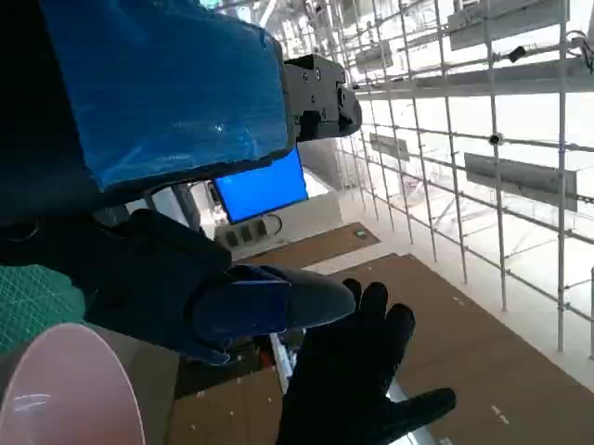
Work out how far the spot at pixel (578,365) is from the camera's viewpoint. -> 2.367 m.
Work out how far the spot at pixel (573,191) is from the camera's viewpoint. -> 2.545 m.
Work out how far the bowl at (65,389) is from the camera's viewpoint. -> 0.318 m.
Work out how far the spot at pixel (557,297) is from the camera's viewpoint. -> 2.847 m.
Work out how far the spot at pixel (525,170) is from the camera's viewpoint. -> 2.870 m.
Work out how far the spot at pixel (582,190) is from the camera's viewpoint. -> 2.488 m.
